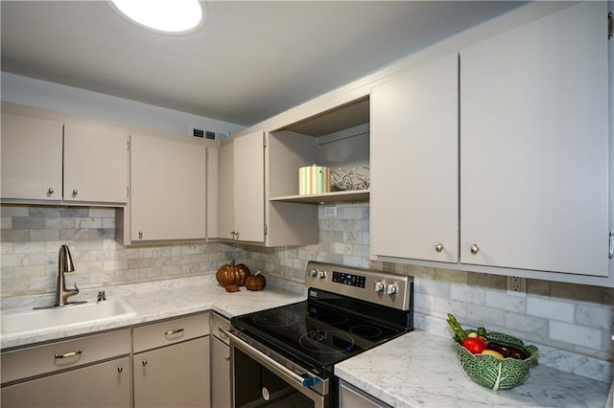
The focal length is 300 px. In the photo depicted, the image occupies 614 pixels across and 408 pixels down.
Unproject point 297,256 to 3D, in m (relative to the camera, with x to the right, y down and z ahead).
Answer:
(-0.07, 0.41, 2.38)

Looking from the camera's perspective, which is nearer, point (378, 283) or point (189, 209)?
point (378, 283)

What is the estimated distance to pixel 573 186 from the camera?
882 mm

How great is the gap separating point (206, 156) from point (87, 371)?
1581 millimetres

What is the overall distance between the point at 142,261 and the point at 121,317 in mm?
690

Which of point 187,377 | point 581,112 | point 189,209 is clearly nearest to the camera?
point 581,112

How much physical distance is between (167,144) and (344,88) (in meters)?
1.44

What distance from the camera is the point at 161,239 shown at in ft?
7.27

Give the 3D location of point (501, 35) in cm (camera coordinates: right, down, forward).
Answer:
(66, -57, 102)

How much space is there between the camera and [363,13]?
135cm

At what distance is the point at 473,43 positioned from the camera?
1.10m

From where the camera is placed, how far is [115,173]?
6.75ft

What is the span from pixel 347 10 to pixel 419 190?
0.84m

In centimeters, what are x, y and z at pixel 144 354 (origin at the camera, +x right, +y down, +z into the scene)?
(-98, 91, 183)

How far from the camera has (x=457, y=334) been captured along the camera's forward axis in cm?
123

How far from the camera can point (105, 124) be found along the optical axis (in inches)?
80.1

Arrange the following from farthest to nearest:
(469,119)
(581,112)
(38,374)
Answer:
(38,374)
(469,119)
(581,112)

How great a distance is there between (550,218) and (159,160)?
7.47ft

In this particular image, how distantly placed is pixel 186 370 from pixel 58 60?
79.7 inches

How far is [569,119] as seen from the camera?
0.89m

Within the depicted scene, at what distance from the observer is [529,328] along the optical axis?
124cm

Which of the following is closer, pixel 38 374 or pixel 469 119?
pixel 469 119

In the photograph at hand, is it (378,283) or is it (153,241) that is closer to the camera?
(378,283)
